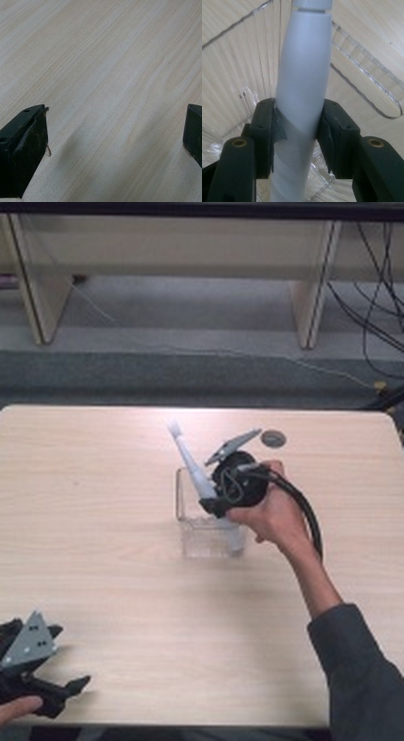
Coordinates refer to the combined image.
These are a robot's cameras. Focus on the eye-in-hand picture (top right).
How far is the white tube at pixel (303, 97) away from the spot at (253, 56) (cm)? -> 14.4 cm.
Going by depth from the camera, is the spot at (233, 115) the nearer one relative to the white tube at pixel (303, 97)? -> No.
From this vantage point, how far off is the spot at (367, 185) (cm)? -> 6.9 cm.
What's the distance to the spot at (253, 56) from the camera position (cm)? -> 20.7 cm.
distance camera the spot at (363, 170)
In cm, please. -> 7.0 cm.
